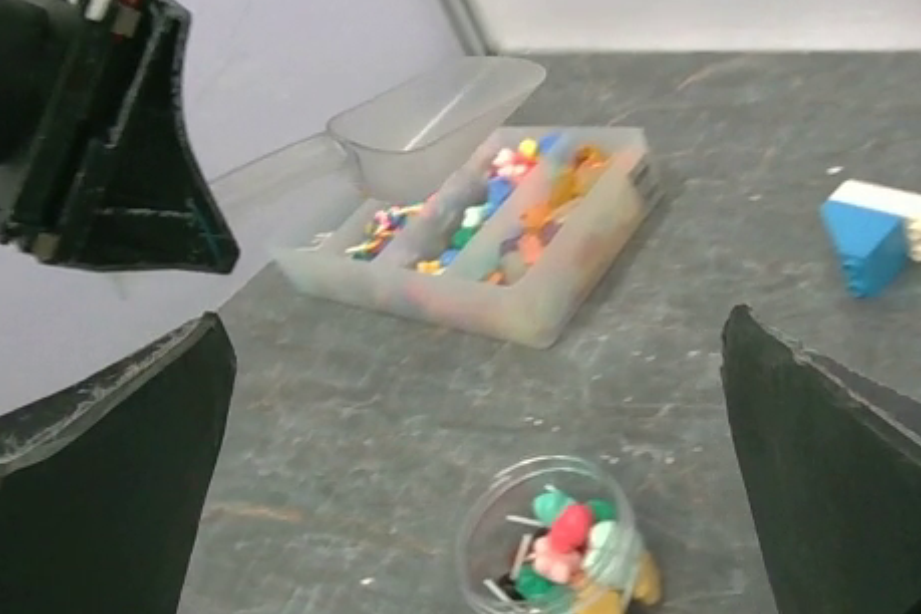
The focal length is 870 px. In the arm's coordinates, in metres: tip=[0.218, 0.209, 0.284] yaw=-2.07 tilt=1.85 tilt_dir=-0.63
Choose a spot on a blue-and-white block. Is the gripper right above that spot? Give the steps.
Blue-and-white block: at (867, 237)
Where the gripper would land: below the picture
Offset right in the picture ~ 0.131 m
Offset up in the picture ~ 0.284 m
Picture right, in the arm's axes = (cos(yaw), sin(yaw)) = (cos(-2.07), sin(-2.07)) = (-0.479, -0.878)
Picture up, in the arm's axes = (-sin(yaw), cos(yaw)) = (0.878, -0.479)
Move = offset right * picture right + offset up * picture up = 0.131 * (-0.479, -0.878) + 0.284 * (0.878, -0.479) = (0.187, -0.251) m
New position = tip + move = (0.218, 0.209) + (0.187, -0.251) = (0.405, -0.042) m
Length of the move = sqrt(0.187**2 + (-0.251)**2) = 0.313 m
Lined up (within 0.02 m)? 0.313 >= 0.02, so no
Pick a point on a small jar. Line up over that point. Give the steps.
Small jar: at (554, 562)
Where the gripper would land: below the picture
Offset right in the picture ~ -0.066 m
Offset up in the picture ~ 0.134 m
Picture right, in the arm's axes = (cos(yaw), sin(yaw)) = (cos(-2.07), sin(-2.07)) = (-0.479, -0.878)
Picture up, in the arm's axes = (-sin(yaw), cos(yaw)) = (0.878, -0.479)
Move = offset right * picture right + offset up * picture up = -0.066 * (-0.479, -0.878) + 0.134 * (0.878, -0.479) = (0.149, -0.006) m
New position = tip + move = (0.218, 0.209) + (0.149, -0.006) = (0.367, 0.203) m
Length of the move = sqrt(0.149**2 + (-0.006)**2) = 0.149 m
Lined up before moving (within 0.02 m)? 0.149 >= 0.02, so no
